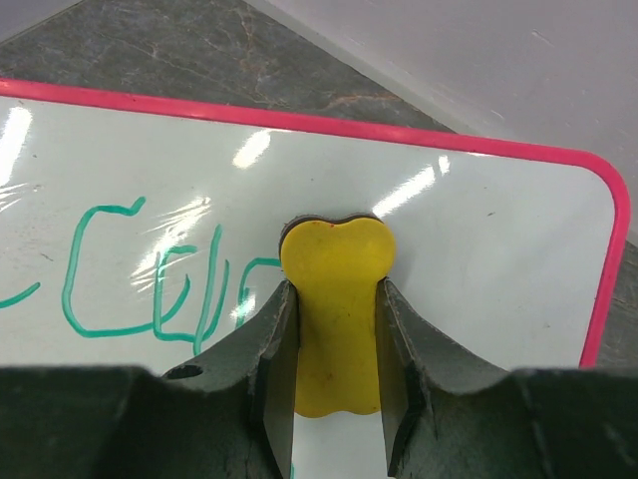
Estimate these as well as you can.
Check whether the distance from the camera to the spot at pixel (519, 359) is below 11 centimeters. No
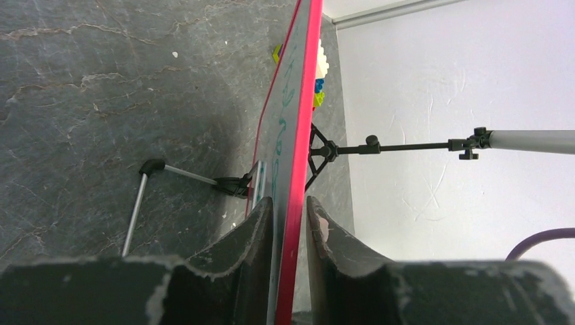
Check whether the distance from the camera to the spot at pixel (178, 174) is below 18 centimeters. No
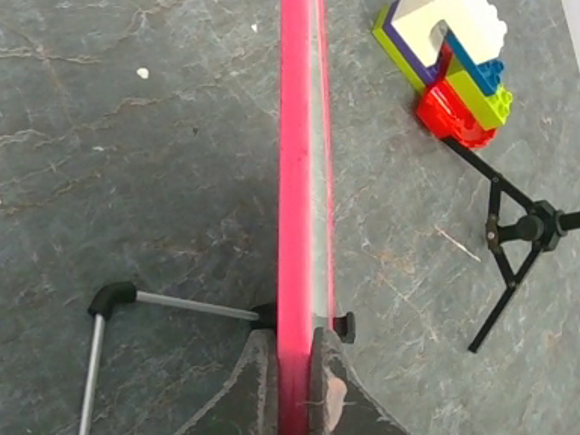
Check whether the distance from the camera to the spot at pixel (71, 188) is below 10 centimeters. No
